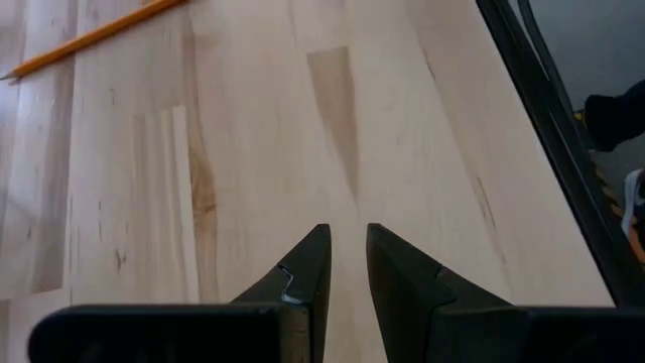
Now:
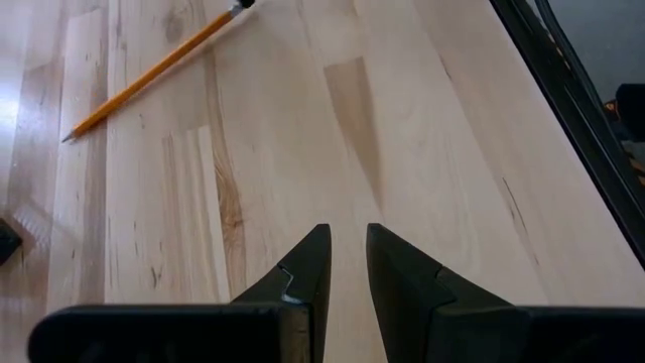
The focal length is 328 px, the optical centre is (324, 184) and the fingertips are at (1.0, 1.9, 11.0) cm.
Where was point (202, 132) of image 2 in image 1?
[176, 112]
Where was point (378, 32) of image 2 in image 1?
[364, 22]
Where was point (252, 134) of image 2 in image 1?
[229, 117]
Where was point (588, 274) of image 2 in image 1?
[549, 273]
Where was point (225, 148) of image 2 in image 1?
[200, 130]
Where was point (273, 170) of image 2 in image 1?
[249, 156]
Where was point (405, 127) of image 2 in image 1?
[385, 121]
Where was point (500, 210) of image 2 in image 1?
[473, 209]
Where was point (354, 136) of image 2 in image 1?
[334, 127]
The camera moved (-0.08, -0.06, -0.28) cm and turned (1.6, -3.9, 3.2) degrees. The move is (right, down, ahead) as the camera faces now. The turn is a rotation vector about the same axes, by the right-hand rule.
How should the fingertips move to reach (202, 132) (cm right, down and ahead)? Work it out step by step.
Match in image 1: (176, 112)
Lens distortion: small
With the camera's turn undone = (176, 112) rotated by (-1.6, 3.9, -3.2) degrees = (199, 131)
Shift in x = 199 - 202 = -3 px, too small to triangulate
Depth: about 25.5 cm
Right of the camera = (x - centre x) * depth / focal length = (202 - 324) * 25.5 / 328 = -9.5 cm
Down from the camera = (y - centre y) * depth / focal length = (132 - 184) * 25.5 / 328 = -4.0 cm
Offset = (right, down, depth) - fingertips = (-9.5, -4.0, 25.5) - (1.0, 1.9, 11.0) = (-10.5, -5.9, 14.5) cm
Would closing now pinch that exact spot? no
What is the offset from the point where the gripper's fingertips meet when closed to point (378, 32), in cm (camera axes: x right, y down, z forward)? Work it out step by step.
Match in image 1: (364, 22)
Lens distortion: small
With the camera's turn undone = (364, 22) rotated by (-1.6, 3.9, -3.2) degrees = (377, 29)
Shift in y = 29 - 32 = -3 px, too small to triangulate
Depth: about 25.8 cm
Right of the camera = (x - centre x) * depth / focal length = (378 - 324) * 25.8 / 328 = 4.2 cm
Down from the camera = (y - centre y) * depth / focal length = (32 - 184) * 25.8 / 328 = -12.0 cm
Offset = (right, down, depth) - fingertips = (4.2, -12.0, 25.8) - (1.0, 1.9, 11.0) = (3.2, -13.9, 14.8) cm
Would closing now pinch that exact spot? no
